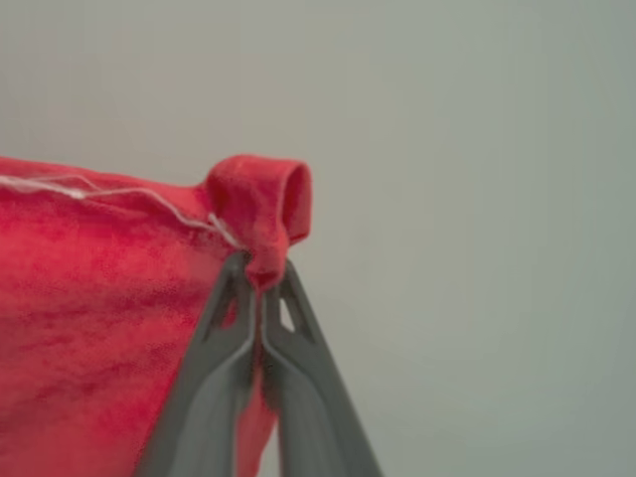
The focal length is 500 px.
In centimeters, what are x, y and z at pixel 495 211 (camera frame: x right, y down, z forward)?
(11.9, -1.8, 36.0)

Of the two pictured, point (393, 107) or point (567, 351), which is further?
point (567, 351)

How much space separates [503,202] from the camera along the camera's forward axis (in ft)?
1.171

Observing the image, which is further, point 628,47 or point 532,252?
point 532,252

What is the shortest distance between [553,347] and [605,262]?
0.073m

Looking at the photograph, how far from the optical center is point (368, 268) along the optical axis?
1.267 feet

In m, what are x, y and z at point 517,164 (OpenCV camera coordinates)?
(0.129, -0.049, 0.345)

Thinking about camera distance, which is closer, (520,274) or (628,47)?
(628,47)

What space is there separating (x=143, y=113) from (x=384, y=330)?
249mm

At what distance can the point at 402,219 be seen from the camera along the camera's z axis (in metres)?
0.368

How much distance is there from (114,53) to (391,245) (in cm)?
24.2

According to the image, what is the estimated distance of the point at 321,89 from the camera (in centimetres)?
33.2

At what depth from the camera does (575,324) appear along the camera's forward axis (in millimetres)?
383

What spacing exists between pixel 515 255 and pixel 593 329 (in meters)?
0.078

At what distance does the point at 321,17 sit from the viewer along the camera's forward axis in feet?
1.026

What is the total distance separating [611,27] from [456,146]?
10.7 centimetres

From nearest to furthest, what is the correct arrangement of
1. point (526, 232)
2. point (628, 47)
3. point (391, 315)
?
point (628, 47) < point (526, 232) < point (391, 315)

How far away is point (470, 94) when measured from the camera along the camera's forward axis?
1.077 ft

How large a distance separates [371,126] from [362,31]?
6.1cm

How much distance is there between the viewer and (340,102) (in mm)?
335

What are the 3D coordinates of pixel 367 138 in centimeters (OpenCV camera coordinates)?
(3.3, -6.8, 34.5)

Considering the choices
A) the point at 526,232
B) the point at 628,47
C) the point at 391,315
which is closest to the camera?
the point at 628,47

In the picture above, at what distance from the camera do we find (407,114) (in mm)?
336
